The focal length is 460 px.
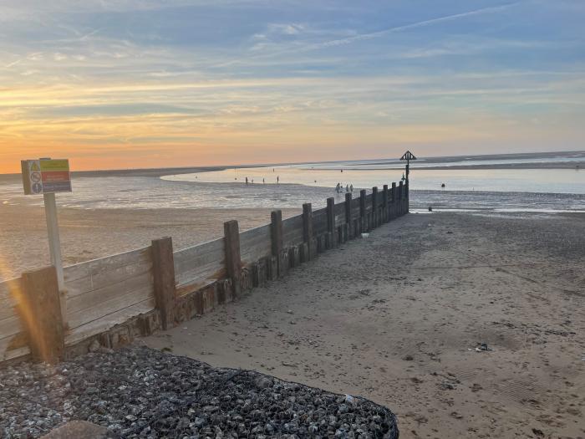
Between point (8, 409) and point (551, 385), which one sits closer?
point (8, 409)

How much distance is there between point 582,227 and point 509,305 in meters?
12.1

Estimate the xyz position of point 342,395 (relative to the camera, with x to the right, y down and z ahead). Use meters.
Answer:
(0.55, 1.97, 5.11)

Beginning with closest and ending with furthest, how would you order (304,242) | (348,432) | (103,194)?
1. (348,432)
2. (304,242)
3. (103,194)

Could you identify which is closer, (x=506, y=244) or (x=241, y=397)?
(x=241, y=397)

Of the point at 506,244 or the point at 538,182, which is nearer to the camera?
the point at 506,244

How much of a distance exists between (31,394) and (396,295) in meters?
7.34

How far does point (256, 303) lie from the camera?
9281 mm

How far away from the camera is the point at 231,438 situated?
4.25m

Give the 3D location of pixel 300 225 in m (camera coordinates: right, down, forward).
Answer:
(0.23, 0.17, 13.19)

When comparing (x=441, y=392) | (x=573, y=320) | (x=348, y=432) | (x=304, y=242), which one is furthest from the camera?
(x=304, y=242)

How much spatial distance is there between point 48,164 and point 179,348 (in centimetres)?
312

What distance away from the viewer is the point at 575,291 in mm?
10305

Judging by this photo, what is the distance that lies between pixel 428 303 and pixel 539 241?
8789mm

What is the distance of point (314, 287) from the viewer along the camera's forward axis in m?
10.8

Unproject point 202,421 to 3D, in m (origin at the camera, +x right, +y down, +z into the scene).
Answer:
(-0.89, 1.98, 4.51)

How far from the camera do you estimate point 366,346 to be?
7.41m

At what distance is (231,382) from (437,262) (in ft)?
30.5

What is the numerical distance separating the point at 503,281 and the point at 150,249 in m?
8.43

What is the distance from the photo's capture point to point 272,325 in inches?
323

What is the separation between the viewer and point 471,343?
743cm

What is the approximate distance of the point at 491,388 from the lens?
5.98 meters

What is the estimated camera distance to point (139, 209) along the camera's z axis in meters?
30.0
